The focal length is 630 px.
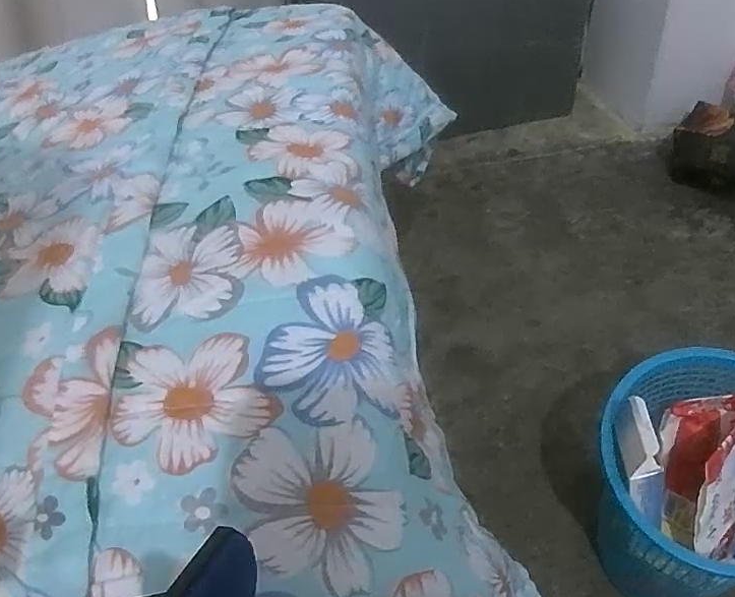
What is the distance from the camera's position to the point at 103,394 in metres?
0.26

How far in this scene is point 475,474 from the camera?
0.74m

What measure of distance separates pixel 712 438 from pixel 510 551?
0.27m

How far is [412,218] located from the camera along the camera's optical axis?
1.11 m

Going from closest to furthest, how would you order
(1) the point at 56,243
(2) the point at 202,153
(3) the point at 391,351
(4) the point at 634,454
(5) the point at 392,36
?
(3) the point at 391,351 → (1) the point at 56,243 → (2) the point at 202,153 → (4) the point at 634,454 → (5) the point at 392,36

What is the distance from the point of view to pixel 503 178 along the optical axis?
3.868 ft

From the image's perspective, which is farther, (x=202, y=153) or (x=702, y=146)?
(x=702, y=146)

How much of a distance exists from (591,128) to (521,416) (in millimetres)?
809

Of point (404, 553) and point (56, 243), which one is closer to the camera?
point (404, 553)

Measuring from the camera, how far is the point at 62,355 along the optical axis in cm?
27.4

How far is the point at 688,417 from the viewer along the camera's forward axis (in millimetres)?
559

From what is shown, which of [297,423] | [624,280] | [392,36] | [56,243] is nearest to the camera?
[297,423]

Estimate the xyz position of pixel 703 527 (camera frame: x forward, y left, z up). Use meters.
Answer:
(0.506, -0.315, -0.218)

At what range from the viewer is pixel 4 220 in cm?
35.5

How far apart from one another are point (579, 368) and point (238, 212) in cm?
64.2

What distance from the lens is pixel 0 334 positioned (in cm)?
28.4

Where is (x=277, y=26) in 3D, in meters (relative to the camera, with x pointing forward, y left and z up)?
(0.549, 0.094, 0.253)

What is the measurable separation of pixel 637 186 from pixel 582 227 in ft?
0.65

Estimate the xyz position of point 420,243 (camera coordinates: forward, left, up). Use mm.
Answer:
(1055, -88, 93)

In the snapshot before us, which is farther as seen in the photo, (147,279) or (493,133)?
(493,133)

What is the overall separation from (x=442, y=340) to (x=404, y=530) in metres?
0.69

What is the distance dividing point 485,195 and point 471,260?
7.30 inches

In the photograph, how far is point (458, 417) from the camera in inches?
31.66
